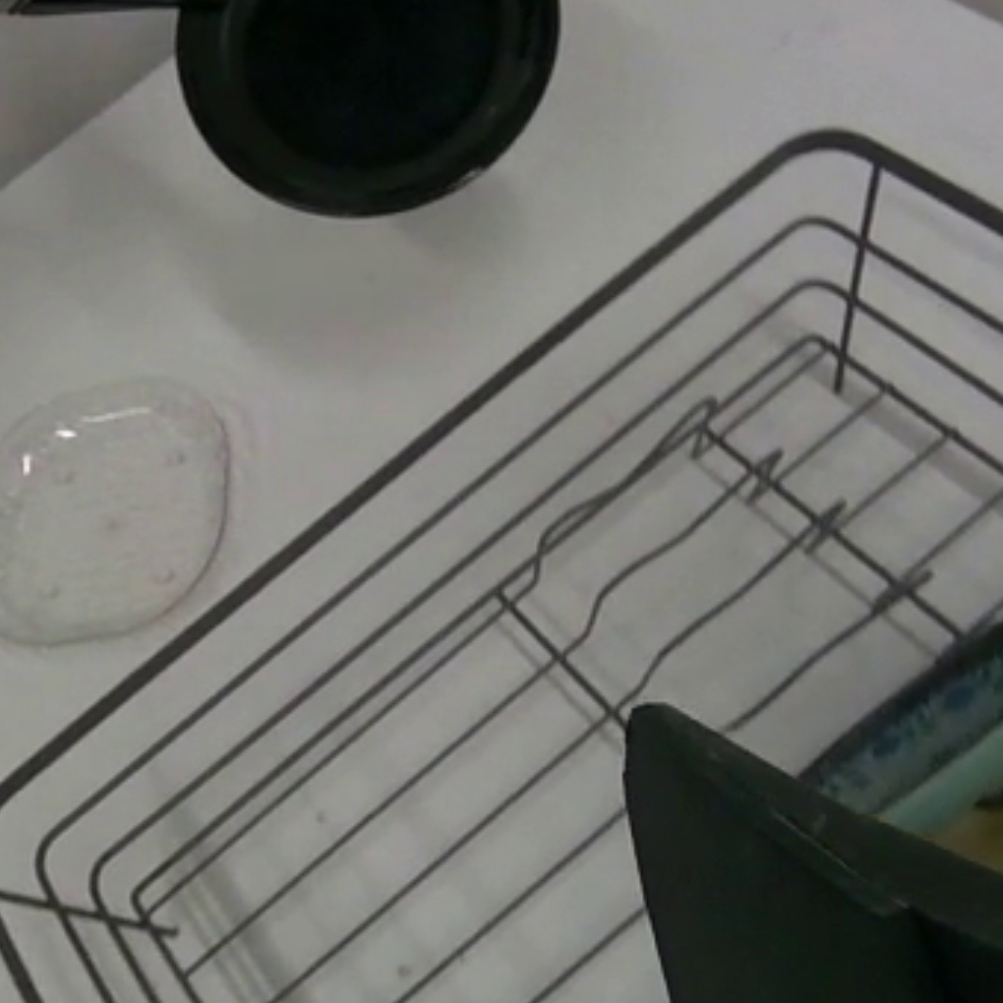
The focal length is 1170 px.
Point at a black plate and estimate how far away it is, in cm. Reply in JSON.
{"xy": [373, 60], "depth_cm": 45.4}
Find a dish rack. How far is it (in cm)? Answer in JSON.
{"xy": [314, 910], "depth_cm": 46.3}
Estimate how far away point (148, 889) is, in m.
0.489
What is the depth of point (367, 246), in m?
0.606
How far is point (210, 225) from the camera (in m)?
0.648
